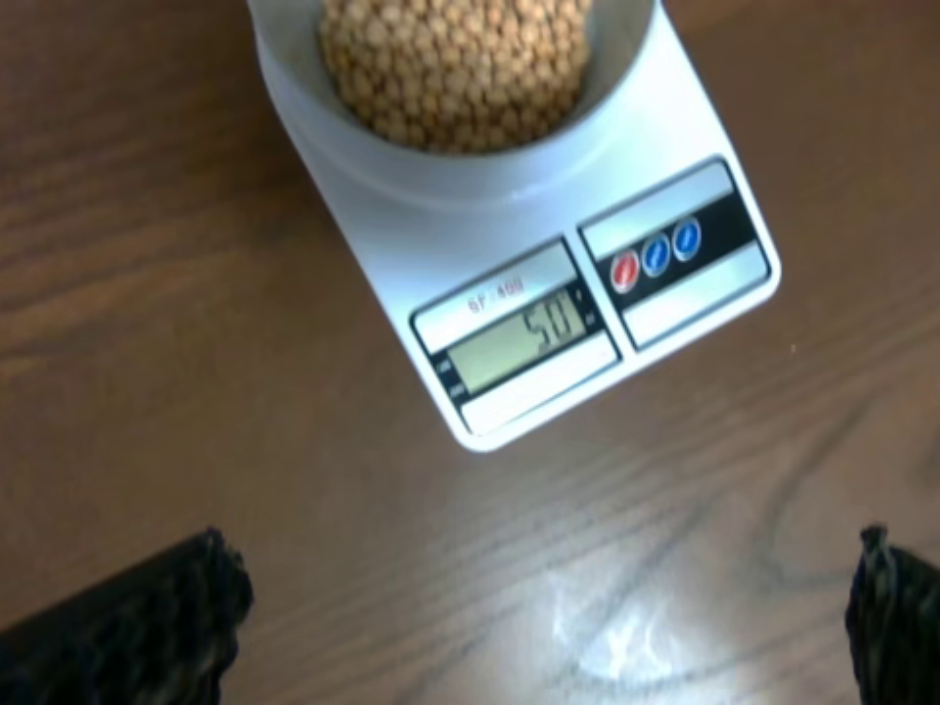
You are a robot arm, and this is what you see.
Input: How far does the hand need to go straight ahead to be even with the scale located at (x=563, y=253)?
Output: about 168 mm
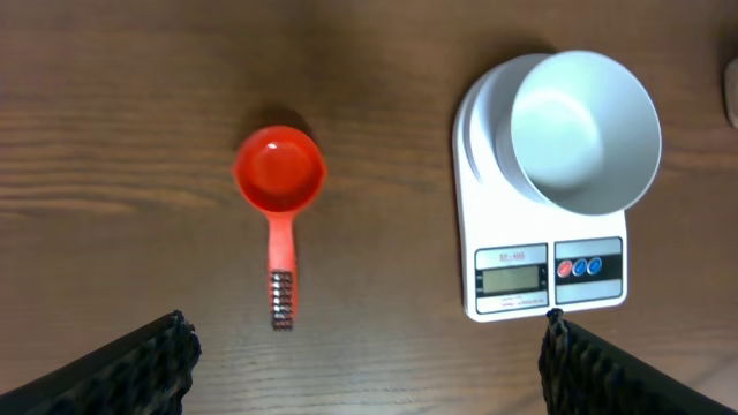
Input: How far does the hand need to go straight ahead to be even with the scoop located at (x=280, y=171)?
Output: about 204 mm
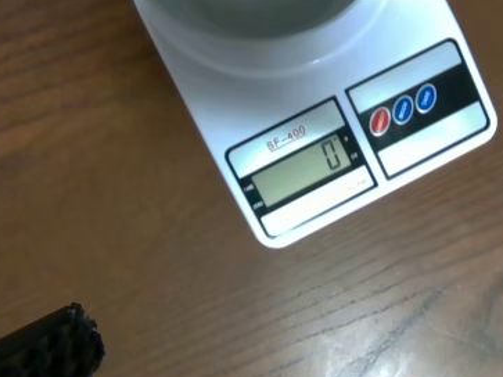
Input: How far does the hand need to go straight ahead to be even with the scale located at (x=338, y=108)?
Output: about 165 mm
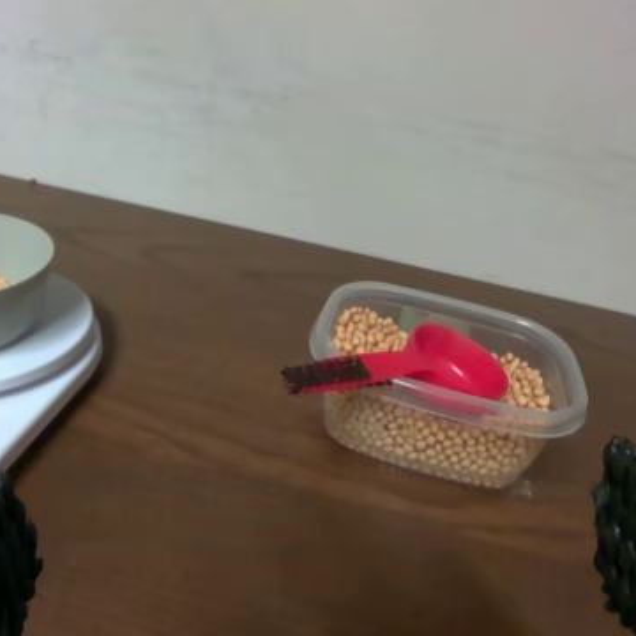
Input: How far does the hand need to go straight ahead to be even with the red scoop?
Output: about 214 mm
